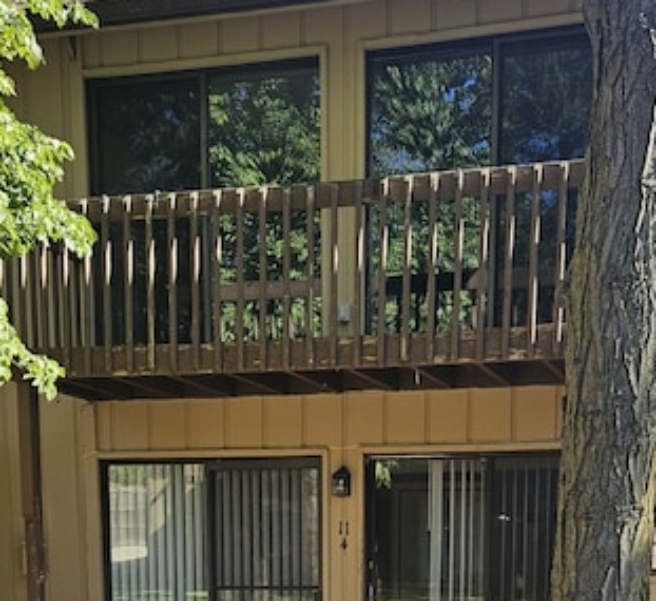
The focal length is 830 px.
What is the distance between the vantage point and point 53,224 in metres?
4.96

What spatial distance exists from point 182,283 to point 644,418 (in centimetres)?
473

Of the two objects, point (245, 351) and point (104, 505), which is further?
point (104, 505)

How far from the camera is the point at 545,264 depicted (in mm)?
5438

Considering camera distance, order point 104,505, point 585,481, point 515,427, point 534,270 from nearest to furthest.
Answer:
point 585,481 → point 534,270 → point 515,427 → point 104,505

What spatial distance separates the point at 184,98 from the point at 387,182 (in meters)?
2.47

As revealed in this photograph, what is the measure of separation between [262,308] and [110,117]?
2.70 metres

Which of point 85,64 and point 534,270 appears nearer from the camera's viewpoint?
point 534,270

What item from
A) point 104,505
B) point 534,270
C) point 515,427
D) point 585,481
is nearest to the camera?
point 585,481

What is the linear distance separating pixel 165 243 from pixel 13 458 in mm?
2340

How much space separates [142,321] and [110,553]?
198 cm

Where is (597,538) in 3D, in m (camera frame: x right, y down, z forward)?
(0.81, 0.71, 2.36)

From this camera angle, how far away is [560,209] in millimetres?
5008

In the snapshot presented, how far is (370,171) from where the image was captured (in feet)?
21.4

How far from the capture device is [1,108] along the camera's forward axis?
190 inches

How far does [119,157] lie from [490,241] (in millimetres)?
3452

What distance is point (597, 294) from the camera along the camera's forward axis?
2494mm

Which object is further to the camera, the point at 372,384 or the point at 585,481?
the point at 372,384

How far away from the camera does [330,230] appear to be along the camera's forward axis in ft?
18.4

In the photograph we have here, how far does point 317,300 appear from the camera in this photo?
613 cm

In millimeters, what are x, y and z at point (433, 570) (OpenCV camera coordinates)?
(808, 2071, 6141)

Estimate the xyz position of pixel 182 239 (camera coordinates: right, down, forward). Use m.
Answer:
(-1.12, -0.46, 6.74)

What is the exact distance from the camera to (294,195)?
5.75 metres
